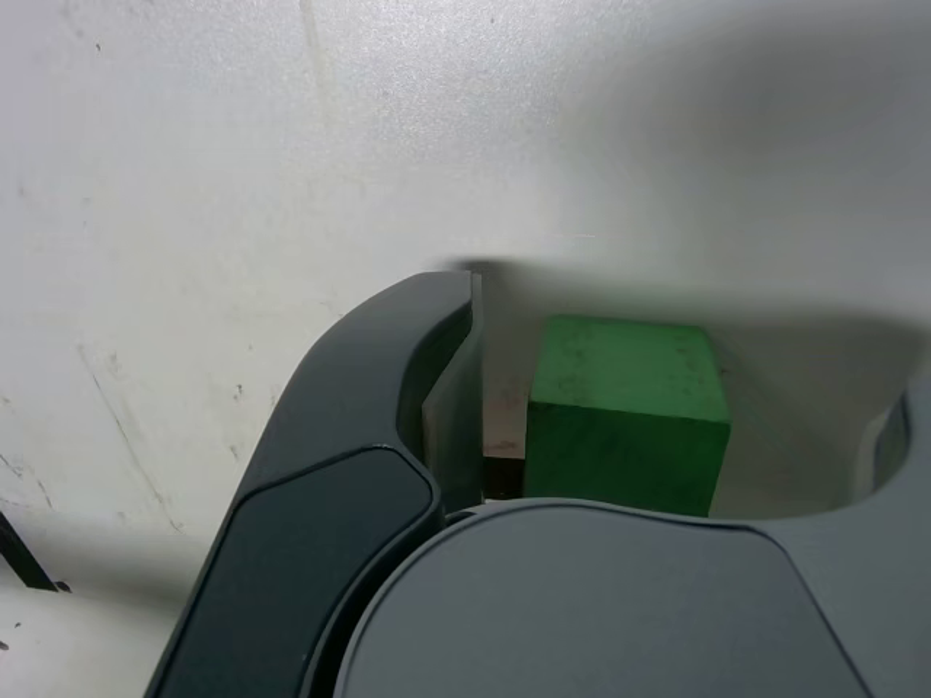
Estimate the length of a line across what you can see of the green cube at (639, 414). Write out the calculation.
Actual size: about 3.8 cm
Edge pixels: (530, 402), (730, 425)
Apparent size = sqrt((730 - 530)^2 + (425 - 402)^2) = 201 px
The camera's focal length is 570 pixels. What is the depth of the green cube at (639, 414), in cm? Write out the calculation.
Depth = focal length * actual size / apparent size = 570 * 3.8 / 201 = 10.8 cm
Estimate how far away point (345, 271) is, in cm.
15.2
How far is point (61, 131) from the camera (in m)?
0.149
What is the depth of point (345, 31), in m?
0.121
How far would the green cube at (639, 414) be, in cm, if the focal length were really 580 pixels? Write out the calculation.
Depth = focal length * actual size / apparent size = 580 * 3.8 / 201 = 11.0 cm
